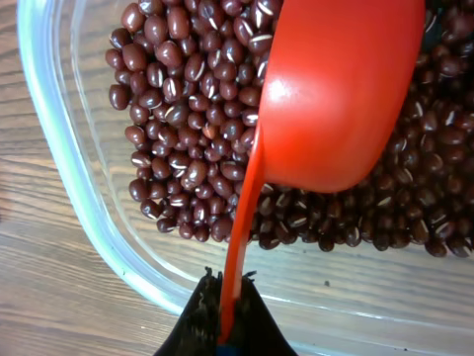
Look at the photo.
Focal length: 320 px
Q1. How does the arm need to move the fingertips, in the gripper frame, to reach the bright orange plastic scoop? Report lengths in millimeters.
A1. Reaching the bright orange plastic scoop means the fingers travel 26mm to the right, 69mm up and 6mm forward.

